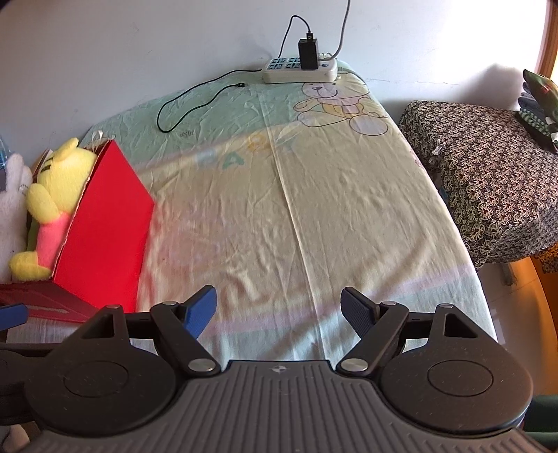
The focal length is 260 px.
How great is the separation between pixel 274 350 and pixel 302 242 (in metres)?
0.122

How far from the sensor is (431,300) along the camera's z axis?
0.757 feet

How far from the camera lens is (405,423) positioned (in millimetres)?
36

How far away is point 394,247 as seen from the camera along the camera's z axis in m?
0.272

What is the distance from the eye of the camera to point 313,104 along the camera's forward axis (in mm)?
453

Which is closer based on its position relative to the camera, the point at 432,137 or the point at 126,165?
the point at 126,165

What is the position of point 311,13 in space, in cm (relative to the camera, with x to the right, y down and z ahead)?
(7.6, -52.3, 47.7)

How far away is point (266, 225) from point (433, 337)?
260 millimetres

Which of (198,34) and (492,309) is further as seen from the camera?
(492,309)

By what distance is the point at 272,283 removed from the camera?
26.9cm

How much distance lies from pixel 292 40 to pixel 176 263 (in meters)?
0.591

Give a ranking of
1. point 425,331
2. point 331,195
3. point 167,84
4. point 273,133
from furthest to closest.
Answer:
point 167,84 > point 273,133 > point 331,195 > point 425,331

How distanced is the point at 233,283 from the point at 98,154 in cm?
22.9

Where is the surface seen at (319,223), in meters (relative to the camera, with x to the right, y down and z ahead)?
(0.045, -0.003, 0.304)

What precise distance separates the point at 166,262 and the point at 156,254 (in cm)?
2.3

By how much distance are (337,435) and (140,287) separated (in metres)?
0.312

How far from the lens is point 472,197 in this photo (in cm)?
44.1

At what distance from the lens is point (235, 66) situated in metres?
0.580

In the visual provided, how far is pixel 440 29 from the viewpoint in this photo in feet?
1.579

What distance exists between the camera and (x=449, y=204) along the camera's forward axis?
54.2cm

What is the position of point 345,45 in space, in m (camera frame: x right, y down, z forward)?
(0.169, -0.480, 0.551)

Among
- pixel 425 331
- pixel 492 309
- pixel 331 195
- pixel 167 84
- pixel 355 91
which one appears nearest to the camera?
pixel 425 331

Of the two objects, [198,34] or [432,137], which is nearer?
[198,34]
